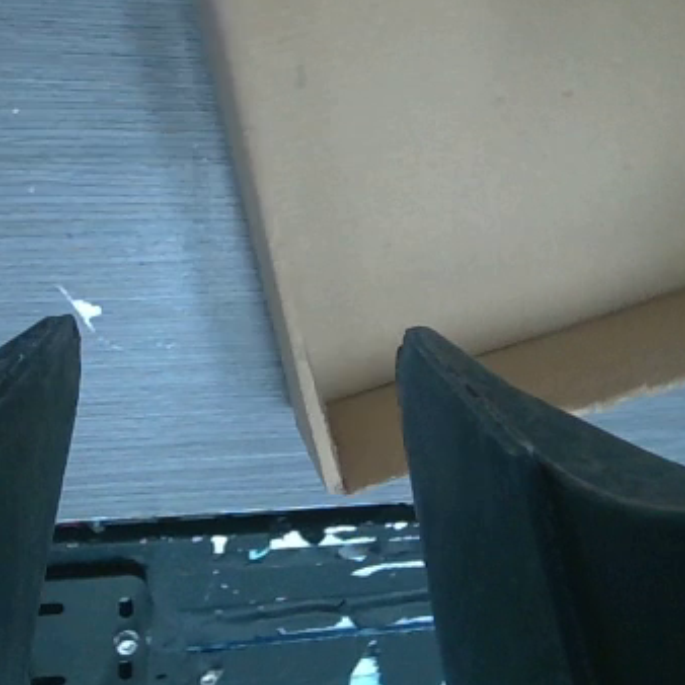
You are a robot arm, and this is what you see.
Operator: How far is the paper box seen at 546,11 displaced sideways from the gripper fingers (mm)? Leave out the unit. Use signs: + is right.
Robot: 122
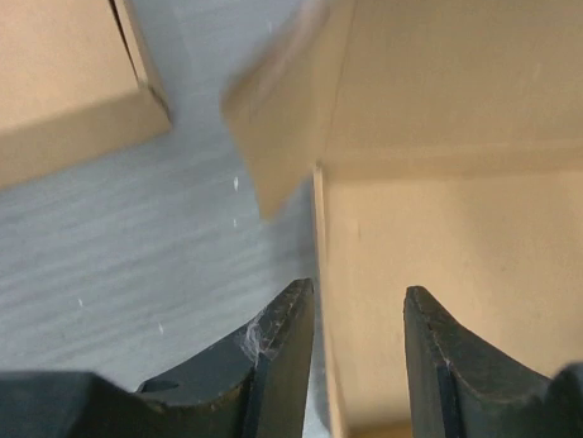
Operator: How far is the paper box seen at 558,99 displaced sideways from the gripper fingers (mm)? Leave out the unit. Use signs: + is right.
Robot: 105
